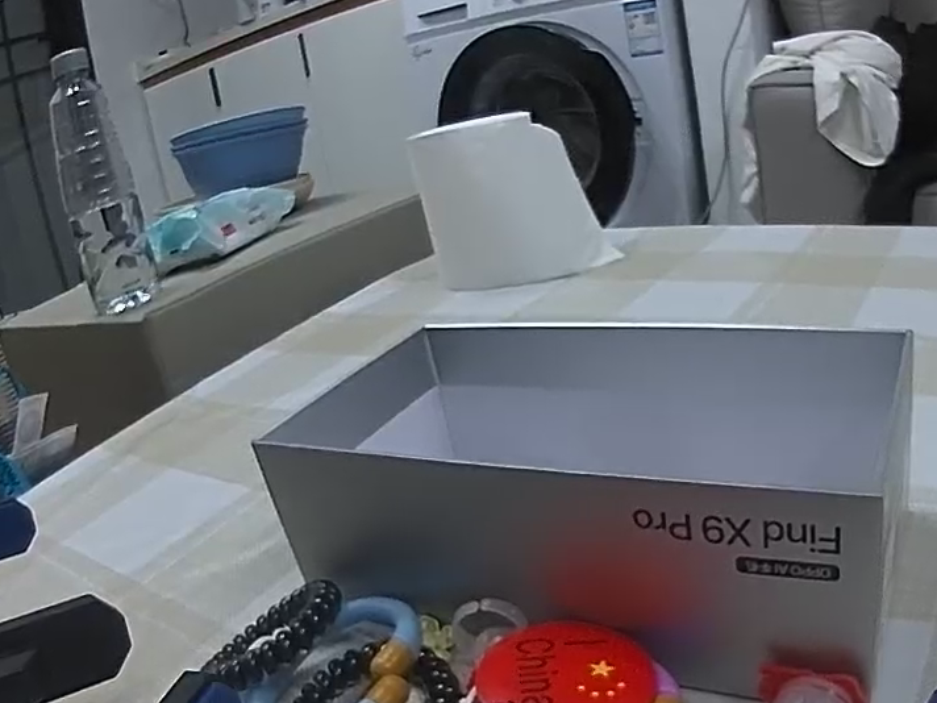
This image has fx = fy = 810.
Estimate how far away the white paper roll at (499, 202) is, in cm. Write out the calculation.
Physical size ~ 11.7 cm
Edges: (427, 221), (578, 182)
Size in the image = sqrt((578 - 427)**2 + (221 - 182)**2) = 156 px
Distance from the camera = focal length * physical size / size in the image = 810 * 11.7 / 156 = 60.8 cm
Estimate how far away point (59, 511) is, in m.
0.361
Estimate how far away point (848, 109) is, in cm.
108.9
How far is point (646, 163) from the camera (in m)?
1.491
